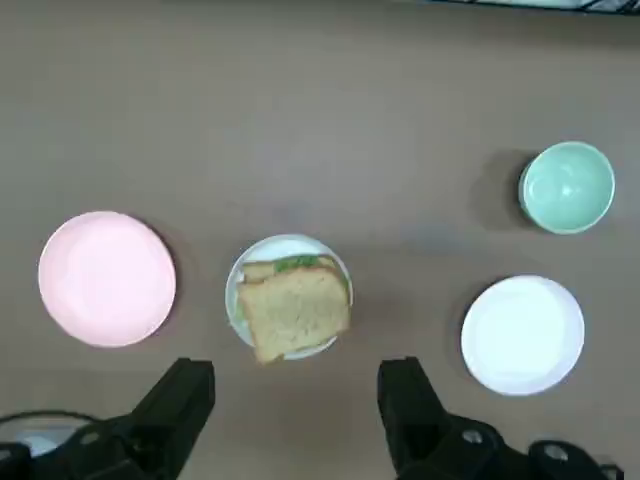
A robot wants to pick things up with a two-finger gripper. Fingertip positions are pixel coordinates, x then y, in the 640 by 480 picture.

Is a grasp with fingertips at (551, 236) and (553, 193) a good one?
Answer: Yes

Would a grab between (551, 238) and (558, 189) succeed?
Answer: Yes

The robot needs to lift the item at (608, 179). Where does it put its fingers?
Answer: [[551, 184], [575, 239]]

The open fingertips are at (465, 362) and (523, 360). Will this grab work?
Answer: No

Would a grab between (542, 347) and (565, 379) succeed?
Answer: Yes

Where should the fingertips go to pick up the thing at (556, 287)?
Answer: [[476, 384], [513, 338]]

